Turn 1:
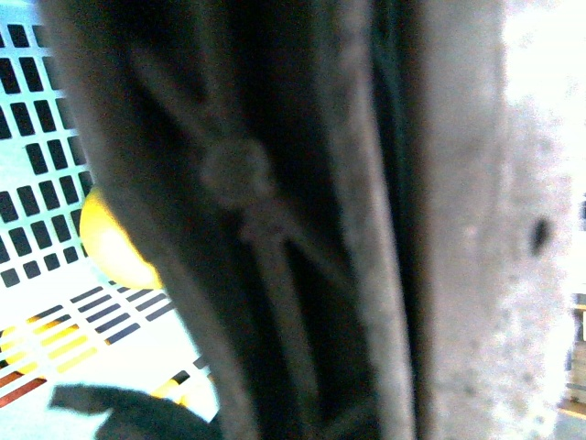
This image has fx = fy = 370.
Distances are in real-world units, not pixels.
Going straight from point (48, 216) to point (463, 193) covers 27.7cm.
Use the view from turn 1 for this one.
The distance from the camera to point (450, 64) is 5.7cm.
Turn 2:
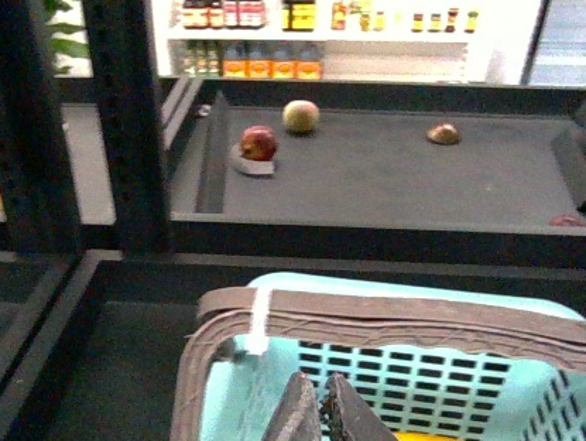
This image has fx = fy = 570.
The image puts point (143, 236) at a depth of 77.8cm.
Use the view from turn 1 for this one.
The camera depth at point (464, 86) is 5.7cm.
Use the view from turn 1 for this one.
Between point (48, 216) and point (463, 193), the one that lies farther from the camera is point (48, 216).
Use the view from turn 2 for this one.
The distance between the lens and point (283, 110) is 153.2cm.
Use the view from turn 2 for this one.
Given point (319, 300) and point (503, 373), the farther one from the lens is point (503, 373).
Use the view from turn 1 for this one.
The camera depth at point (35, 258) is 25.3cm.
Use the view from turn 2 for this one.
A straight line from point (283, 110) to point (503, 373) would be 113.7cm long.
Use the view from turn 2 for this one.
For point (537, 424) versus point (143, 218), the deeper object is point (143, 218).
